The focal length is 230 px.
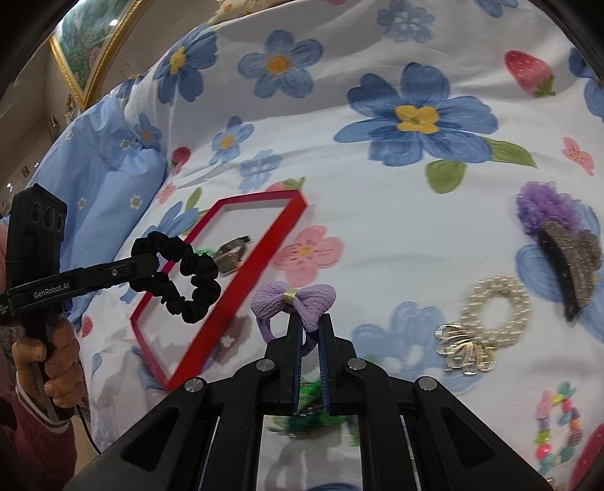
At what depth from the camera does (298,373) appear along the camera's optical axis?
0.079m

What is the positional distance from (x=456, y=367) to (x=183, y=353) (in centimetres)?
28.4

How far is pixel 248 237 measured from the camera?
0.316 m

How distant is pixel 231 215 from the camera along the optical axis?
1.294 feet

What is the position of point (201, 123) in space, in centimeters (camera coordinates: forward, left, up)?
(50.8, 28.7, 36.9)

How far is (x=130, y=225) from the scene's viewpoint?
581 mm

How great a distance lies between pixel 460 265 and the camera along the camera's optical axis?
169mm

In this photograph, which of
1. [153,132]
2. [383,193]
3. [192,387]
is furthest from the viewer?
[153,132]

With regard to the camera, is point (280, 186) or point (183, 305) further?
point (280, 186)

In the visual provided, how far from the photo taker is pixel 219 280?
28.3cm

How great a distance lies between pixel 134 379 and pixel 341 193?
0.357m

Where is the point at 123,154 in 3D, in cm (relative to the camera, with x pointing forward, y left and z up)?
(62.3, 71.2, 40.7)

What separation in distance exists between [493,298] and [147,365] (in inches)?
14.55

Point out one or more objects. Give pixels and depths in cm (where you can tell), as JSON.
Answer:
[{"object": "red box", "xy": [242, 287], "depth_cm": 24.5}, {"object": "silver clip", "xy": [466, 351], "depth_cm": 12.8}, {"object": "pearl scrunchie", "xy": [495, 310], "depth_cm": 13.2}, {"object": "bright bead bracelet", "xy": [559, 427]}, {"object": "purple bow hair tie", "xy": [295, 302]}, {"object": "fuzzy purple scrunchie", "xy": [544, 208]}]

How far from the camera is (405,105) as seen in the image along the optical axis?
1.050 feet

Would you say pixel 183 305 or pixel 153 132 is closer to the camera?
pixel 183 305

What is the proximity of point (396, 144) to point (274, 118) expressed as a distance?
0.286m

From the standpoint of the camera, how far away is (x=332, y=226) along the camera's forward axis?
26.3cm
